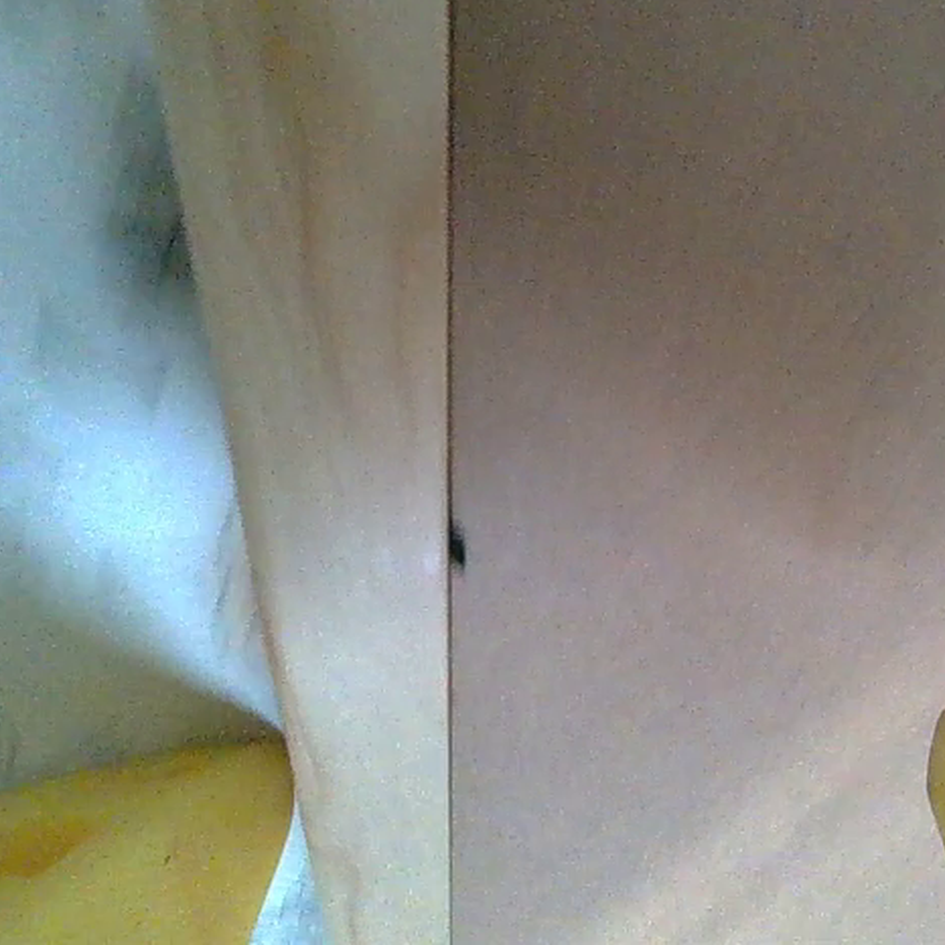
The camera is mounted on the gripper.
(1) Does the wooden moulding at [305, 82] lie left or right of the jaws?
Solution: left
